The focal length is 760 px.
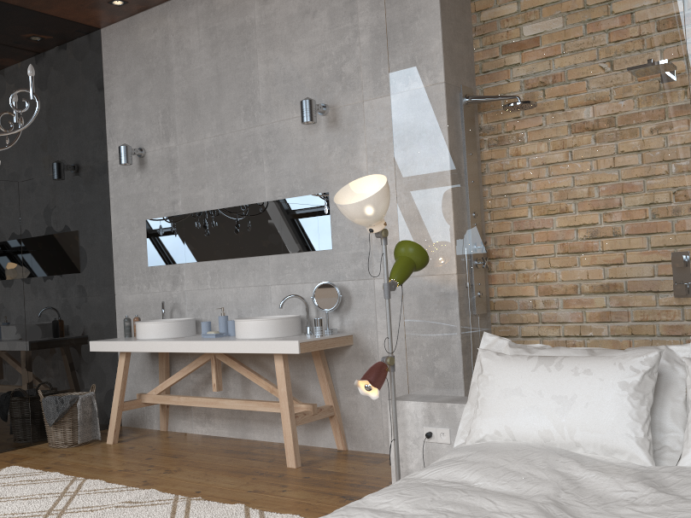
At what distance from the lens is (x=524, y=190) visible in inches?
140

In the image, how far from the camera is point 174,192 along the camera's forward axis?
19.2ft

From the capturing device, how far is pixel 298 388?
16.9ft

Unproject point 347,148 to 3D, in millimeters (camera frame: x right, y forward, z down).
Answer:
(10, 4909, -717)

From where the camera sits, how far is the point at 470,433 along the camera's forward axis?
9.98ft

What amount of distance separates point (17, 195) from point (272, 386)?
2.49 meters

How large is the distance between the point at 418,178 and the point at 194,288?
2.48 metres

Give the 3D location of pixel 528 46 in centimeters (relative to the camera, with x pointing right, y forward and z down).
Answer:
(84, 355, -98)

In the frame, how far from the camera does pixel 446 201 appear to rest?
3793mm

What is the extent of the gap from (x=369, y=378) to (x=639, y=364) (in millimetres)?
1154

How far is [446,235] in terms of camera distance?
3794mm

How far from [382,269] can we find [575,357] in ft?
6.41

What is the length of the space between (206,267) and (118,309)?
3.63 feet

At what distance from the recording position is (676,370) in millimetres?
2945

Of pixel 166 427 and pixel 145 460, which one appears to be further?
pixel 166 427

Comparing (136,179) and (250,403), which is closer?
(250,403)

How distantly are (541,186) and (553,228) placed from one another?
7.9 inches

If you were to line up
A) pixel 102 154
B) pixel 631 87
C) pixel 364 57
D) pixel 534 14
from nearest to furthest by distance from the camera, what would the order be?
pixel 631 87 < pixel 534 14 < pixel 364 57 < pixel 102 154

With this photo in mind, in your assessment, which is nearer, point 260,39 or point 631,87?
point 631,87

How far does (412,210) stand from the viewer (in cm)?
391

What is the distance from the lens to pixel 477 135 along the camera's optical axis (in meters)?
3.70

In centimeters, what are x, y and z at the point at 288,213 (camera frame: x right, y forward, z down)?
(-39, 519, -31)

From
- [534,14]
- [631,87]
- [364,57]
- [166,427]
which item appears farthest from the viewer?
[166,427]
